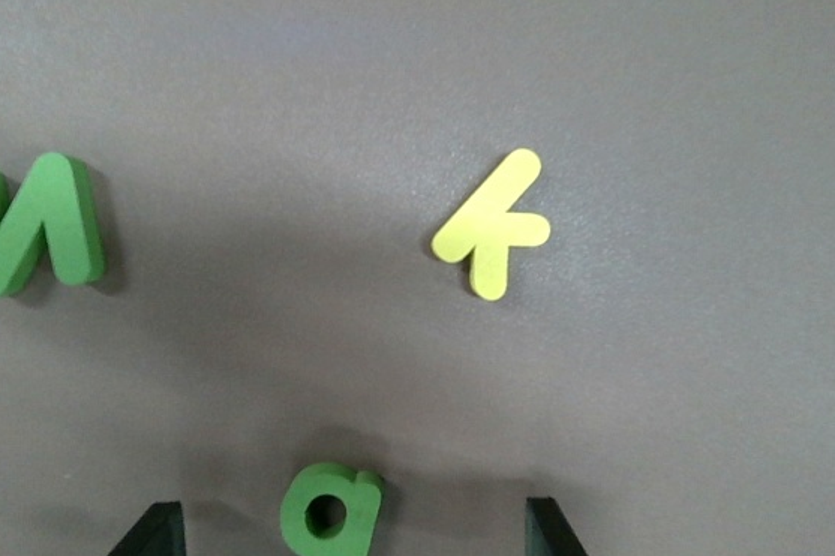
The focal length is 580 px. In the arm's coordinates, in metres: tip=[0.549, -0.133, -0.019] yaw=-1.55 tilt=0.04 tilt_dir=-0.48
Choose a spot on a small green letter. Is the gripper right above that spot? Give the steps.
Small green letter: pixel (339, 544)
Going straight down, the gripper lands at: (356, 510)
Offset right in the picture ≈ -0.003 m
Offset up in the picture ≈ -0.001 m
Picture right, in the arm's axes = (cos(yaw), sin(yaw)) = (cos(-1.55), sin(-1.55)) = (0.021, -1.000)
Picture up, in the arm's axes = (-sin(yaw), cos(yaw)) = (1.000, 0.021)
Move = offset right × picture right + offset up × picture up = -0.003 × (0.021, -1.000) + (-0.001) × (1.000, 0.021) = (-0.001, 0.003) m
Goal = tip + move = (0.549, -0.133) + (-0.001, 0.003) = (0.548, -0.130) m
Distance to move = √((-0.001)² + 0.003²) = 0.003 m
Lined up (within 0.02 m)? 0.003 < 0.02, so yes
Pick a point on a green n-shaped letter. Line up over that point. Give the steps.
Green n-shaped letter: pixel (50, 215)
Going straight down, the gripper lands at: (356, 510)
Offset right in the picture ≈ -0.070 m
Offset up in the picture ≈ 0.082 m
Picture right, in the arm's axes = (cos(yaw), sin(yaw)) = (cos(-1.55), sin(-1.55)) = (0.021, -1.000)
Picture up, in the arm's axes = (-sin(yaw), cos(yaw)) = (1.000, 0.021)
Move = offset right × picture right + offset up × picture up = -0.070 × (0.021, -1.000) + 0.082 × (1.000, 0.021) = (0.081, 0.072) m
Goal = tip + move = (0.549, -0.133) + (0.081, 0.072) = (0.630, -0.061) m
Distance to move = √(0.081² + 0.072²) = 0.108 m
Lined up already (within 0.02 m)? 0.108 ≥ 0.02, so no
